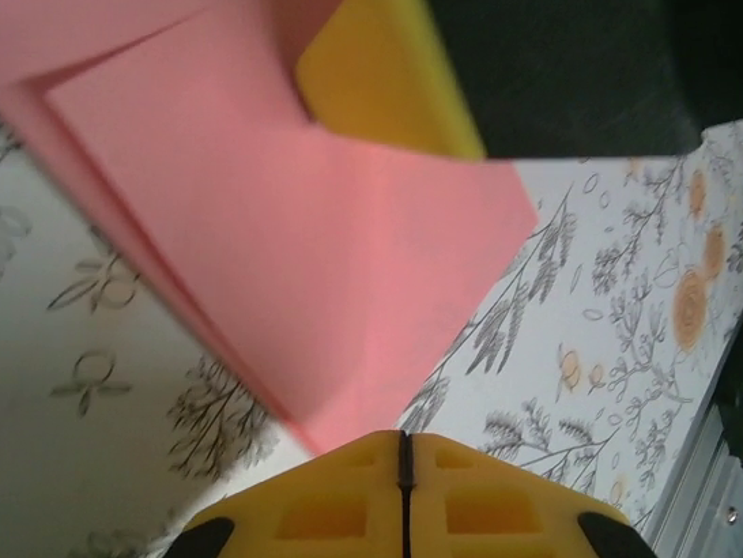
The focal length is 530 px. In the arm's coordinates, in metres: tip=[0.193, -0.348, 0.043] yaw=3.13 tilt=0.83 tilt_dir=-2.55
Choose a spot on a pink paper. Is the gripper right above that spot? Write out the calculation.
Pink paper: pixel (325, 257)
Spot straight below the gripper: (316, 421)
Gap right in the picture ≈ 0.003 m
Gap up in the picture ≈ 0.035 m
Picture right, in the arm's axes = (cos(yaw), sin(yaw)) = (cos(3.13), sin(3.13)) = (-1.000, 0.012)
Picture up, in the arm's axes = (-sin(yaw), cos(yaw)) = (-0.012, -1.000)
Move = gap right * picture right + gap up * picture up = 0.003 * (-1.000, 0.012) + 0.035 * (-0.012, -1.000) = (-0.003, -0.035) m
Goal = tip + move = (0.193, -0.348) + (-0.003, -0.035) = (0.190, -0.383) m
Distance to move = sqrt((-0.003)^2 + (-0.035)^2) = 0.035 m
Lined up (within 0.02 m)? 0.035 >= 0.02, so no
